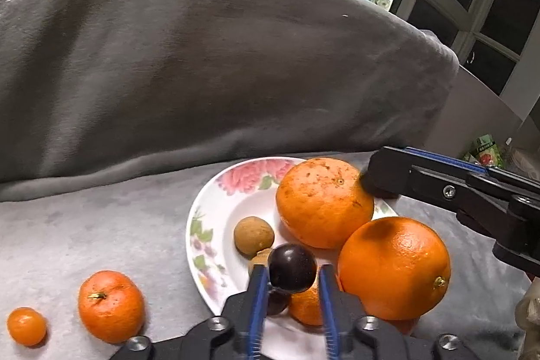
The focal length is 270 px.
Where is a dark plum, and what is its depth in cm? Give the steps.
Position in the image: (292, 265)
Edge pixels: (289, 243), (296, 292)
Size in pixels = √((296 − 289)² + (292 − 243)²) = 49 px
Physical size ≈ 2.3 cm
Distance = focal length × physical size / size in pixels = 270 × 2.3 / 49 = 12.7 cm
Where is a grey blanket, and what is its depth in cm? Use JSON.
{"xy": [106, 59], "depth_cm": 13.5}
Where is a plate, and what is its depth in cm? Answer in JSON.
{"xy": [244, 190], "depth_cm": 21.0}
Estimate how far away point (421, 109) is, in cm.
37.0
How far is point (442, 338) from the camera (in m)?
0.067
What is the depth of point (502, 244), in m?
0.060
